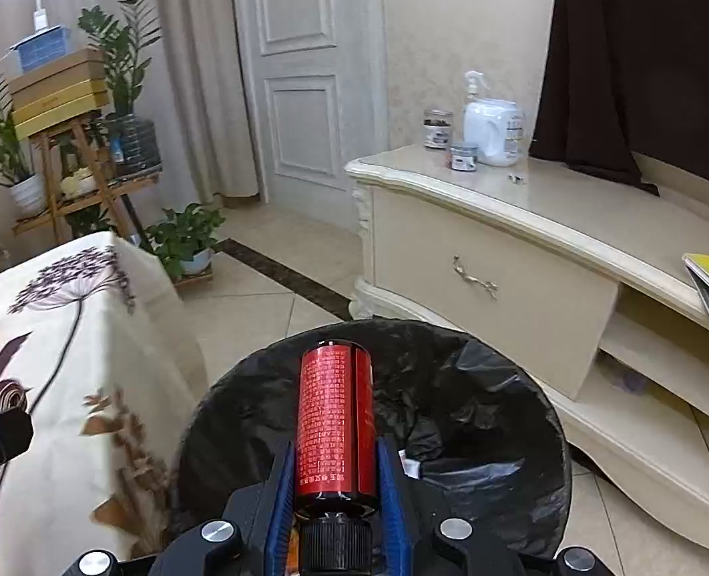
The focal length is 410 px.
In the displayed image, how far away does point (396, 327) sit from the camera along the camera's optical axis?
13.84 inches

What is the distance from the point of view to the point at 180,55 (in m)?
1.671

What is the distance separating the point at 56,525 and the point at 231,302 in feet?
4.353

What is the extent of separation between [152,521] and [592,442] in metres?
0.797

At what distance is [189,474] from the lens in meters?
0.245

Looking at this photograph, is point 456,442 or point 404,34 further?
point 404,34

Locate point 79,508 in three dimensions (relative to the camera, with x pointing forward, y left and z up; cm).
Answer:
(13.1, 12.2, -9.2)

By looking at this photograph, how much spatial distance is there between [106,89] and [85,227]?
19.30 inches

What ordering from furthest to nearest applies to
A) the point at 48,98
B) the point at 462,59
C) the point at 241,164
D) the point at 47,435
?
the point at 241,164, the point at 462,59, the point at 48,98, the point at 47,435

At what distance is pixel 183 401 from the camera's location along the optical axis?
1.235 ft

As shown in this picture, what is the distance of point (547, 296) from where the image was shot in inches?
27.40

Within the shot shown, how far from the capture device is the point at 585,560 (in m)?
0.057

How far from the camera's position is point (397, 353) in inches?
14.09

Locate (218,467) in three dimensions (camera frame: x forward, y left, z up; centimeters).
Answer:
(26.6, 9.9, -12.9)

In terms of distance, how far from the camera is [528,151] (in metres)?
1.048

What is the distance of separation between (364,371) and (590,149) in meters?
1.042

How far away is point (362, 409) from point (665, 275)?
602 millimetres

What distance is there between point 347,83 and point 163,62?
936mm

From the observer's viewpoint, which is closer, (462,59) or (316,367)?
(316,367)

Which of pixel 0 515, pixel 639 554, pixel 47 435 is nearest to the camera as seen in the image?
pixel 0 515

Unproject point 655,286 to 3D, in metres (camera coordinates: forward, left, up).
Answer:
(0.486, -0.443, 0.022)

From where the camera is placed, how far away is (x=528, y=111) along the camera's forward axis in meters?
1.079
